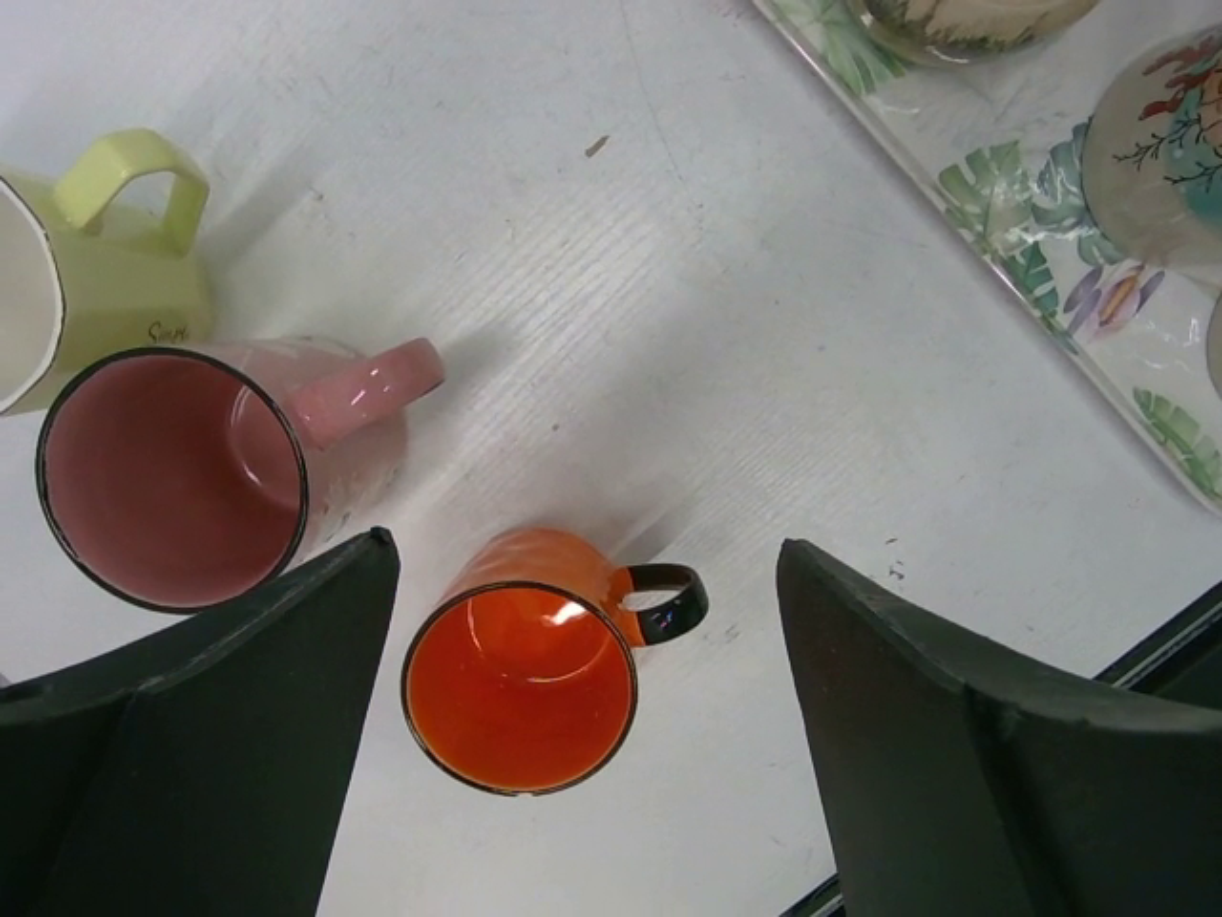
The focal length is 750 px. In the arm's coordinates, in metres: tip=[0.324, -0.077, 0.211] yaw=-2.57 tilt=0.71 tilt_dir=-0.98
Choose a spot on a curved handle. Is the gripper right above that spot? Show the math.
Curved handle: at (350, 400)
Going straight down, the gripper lands at: (612, 430)
Offset right in the image ≈ -0.080 m
Offset up in the image ≈ 0.023 m
Image right, in the arm's axes = (cos(yaw), sin(yaw)) = (cos(-2.57), sin(-2.57)) = (-0.841, -0.541)
Image up, in the arm's axes = (-sin(yaw), cos(yaw)) = (0.541, -0.841)
Move = offset right × image right + offset up × image up = -0.080 × (-0.841, -0.541) + 0.023 × (0.541, -0.841) = (0.080, 0.024) m
Goal = tip + move = (0.324, -0.077) + (0.080, 0.024) = (0.404, -0.053) m
Distance to move = √(0.080² + 0.024²) = 0.084 m
Lined up (within 0.02 m)? 0.084 ≥ 0.02, so no
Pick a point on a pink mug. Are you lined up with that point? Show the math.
Pink mug: at (201, 467)
Going straight down, the gripper lands at: (612, 430)
Offset right in the image ≈ -0.165 m
Offset up in the image ≈ -0.009 m
Image right, in the arm's axes = (cos(yaw), sin(yaw)) = (cos(-2.57), sin(-2.57)) = (-0.841, -0.541)
Image up, in the arm's axes = (-sin(yaw), cos(yaw)) = (0.541, -0.841)
Move = offset right × image right + offset up × image up = -0.165 × (-0.841, -0.541) + (-0.009) × (0.541, -0.841) = (0.134, 0.097) m
Goal = tip + move = (0.324, -0.077) + (0.134, 0.097) = (0.458, 0.020) m
Distance to move = √(0.134² + 0.097²) = 0.165 m
Lined up (within 0.02 m)? 0.165 ≥ 0.02, so no
